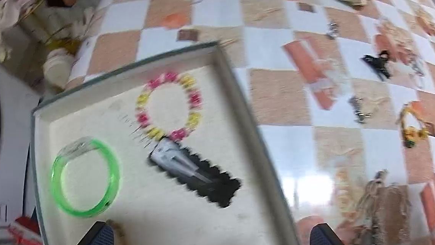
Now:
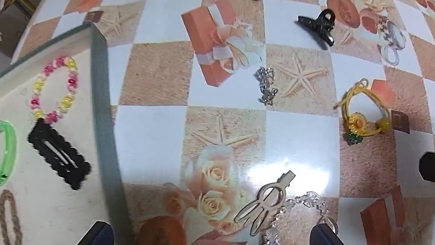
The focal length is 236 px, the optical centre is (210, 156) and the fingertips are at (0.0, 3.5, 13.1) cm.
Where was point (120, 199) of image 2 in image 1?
[284, 206]
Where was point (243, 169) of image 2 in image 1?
[356, 172]
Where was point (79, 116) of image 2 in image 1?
[212, 133]
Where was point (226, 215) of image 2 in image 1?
[351, 207]
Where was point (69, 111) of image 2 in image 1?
[197, 129]
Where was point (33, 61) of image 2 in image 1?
[132, 74]
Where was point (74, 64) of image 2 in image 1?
[194, 80]
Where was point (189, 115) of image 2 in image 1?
[315, 133]
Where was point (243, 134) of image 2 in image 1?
[351, 146]
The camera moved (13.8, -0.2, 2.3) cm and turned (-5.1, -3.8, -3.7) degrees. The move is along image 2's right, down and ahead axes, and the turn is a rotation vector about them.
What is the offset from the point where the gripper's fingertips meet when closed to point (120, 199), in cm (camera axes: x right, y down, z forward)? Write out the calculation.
Same point in image 1: (284, 206)
Lens distortion: small
Without the rotation = (284, 206) rotated by (5.1, 3.8, 3.7) degrees = (297, 190)
Parallax in x = 297 − 120 = 177 px
Pixels from centre = 297 − 210 = 87 px
Depth = (focal length × move right − pixels from centre × move ahead) / parallax = (236 × 13.8 − 87 × 2.3) / 177 = (3256.8 − 200.1) / 177 = 3056.7 / 177 = 17.3 cm
Right of the camera ≈ -7.1 cm
Down from the camera ≈ 3.4 cm
Offset = (right, down, depth) − fingertips = (-7.1, 3.4, 17.3) − (0.0, 3.5, 13.1) = (-7.1, -0.1, 4.2) cm
Between the fingers? no
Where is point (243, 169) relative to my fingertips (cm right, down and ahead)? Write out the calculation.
Same point in image 1: (356, 172)
Lens distortion: too large to triangulate
Depth ≈ 17.6 cm
Right of the camera = (x − centre x) × depth / focal length = (243 − 210) × 17.6 / 236 = 2.5 cm
Down from the camera = (y − centre y) × depth / focal length = (169 − 156) × 17.6 / 236 = 1.0 cm
Offset = (right, down, depth) − fingertips = (2.5, 1.0, 17.6) − (0.0, 3.5, 13.1) = (2.5, -2.5, 4.5) cm
Between the fingers? no
